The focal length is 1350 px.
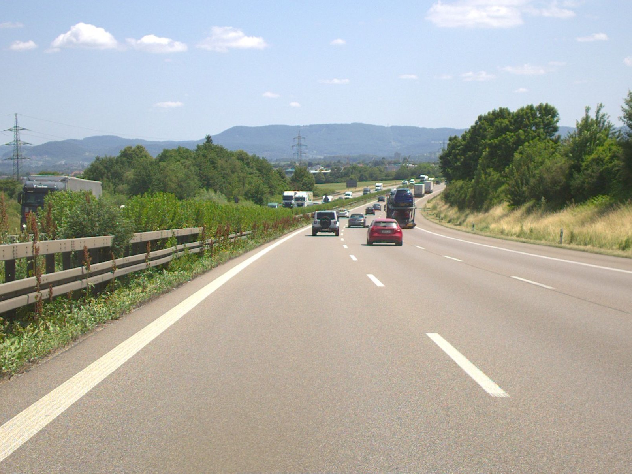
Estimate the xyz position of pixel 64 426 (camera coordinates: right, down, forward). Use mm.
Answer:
(-1818, 1361, 9789)

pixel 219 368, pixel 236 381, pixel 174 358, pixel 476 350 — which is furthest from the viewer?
pixel 476 350

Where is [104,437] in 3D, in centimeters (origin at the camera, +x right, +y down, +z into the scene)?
(-145, 137, 931)

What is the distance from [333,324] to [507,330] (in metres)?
2.43

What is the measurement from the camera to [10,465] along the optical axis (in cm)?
826

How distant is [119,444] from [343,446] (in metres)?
1.50

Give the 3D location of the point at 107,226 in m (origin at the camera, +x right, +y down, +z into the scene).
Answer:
(-3.70, -0.18, 24.00)

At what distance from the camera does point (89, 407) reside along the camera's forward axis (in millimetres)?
10730

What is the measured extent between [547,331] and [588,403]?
7.25m

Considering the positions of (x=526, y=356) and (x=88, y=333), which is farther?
(x=88, y=333)

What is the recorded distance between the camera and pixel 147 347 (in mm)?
15566

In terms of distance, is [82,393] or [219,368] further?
[219,368]

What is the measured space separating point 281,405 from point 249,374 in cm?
211

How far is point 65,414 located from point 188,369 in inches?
124

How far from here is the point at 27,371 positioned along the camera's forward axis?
12.7 m

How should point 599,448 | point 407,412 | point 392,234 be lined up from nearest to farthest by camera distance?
point 599,448, point 407,412, point 392,234

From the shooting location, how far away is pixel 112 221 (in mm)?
24108

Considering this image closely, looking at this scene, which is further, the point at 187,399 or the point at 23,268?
the point at 23,268

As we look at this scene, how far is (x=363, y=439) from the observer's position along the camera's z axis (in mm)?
9330

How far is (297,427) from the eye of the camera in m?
9.87

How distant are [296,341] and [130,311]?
392 cm

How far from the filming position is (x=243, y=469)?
8280 millimetres

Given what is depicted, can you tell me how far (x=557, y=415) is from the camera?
1060 cm
